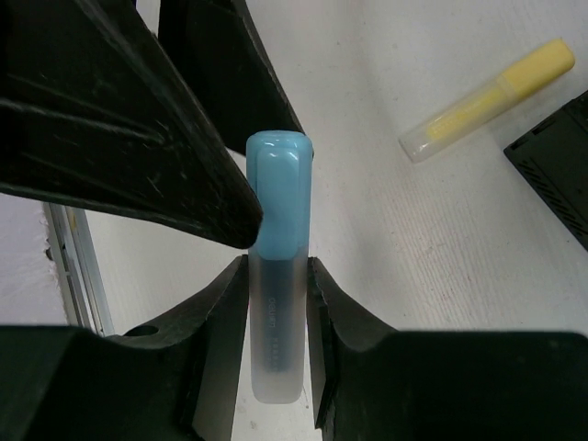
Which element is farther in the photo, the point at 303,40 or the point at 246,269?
the point at 303,40

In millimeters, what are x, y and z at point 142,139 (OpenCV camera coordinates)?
(-37, -21, 86)

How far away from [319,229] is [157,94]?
209 mm

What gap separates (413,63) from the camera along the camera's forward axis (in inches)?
10.56

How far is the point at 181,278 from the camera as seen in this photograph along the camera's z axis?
1.009ft

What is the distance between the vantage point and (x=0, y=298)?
35.1 cm

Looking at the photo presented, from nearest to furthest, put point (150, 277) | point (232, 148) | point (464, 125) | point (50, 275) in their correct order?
1. point (232, 148)
2. point (464, 125)
3. point (150, 277)
4. point (50, 275)

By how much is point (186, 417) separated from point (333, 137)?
0.803 ft

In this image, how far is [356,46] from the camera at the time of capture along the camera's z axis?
0.916ft

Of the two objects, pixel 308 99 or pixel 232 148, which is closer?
pixel 232 148

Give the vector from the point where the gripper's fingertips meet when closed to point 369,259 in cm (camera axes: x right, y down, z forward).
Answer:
(6.3, 0.9, 12.2)

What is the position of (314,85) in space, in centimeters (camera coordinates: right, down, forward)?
(1.6, -11.1, 28.6)

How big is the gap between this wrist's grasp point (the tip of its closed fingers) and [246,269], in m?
0.017

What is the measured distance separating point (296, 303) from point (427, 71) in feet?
0.704

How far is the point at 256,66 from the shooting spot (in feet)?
0.456

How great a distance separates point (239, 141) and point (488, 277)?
200 mm

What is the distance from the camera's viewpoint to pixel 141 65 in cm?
7.8

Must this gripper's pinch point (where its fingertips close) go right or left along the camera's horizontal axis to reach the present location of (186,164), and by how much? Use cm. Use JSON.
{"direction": "left", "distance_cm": 2.0}

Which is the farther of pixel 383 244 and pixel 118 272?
pixel 118 272

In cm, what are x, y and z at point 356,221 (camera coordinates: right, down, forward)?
(4.8, -0.3, 27.4)

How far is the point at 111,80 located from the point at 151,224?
253 millimetres

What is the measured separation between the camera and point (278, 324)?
145 millimetres

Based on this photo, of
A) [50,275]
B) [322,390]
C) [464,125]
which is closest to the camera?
[322,390]

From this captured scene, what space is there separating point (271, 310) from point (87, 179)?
3.15 inches

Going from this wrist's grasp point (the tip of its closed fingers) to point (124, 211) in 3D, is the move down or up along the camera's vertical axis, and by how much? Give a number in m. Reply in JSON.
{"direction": "up", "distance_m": 0.020}

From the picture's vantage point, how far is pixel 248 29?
0.135 meters

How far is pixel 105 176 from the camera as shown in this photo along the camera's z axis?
3.72 inches
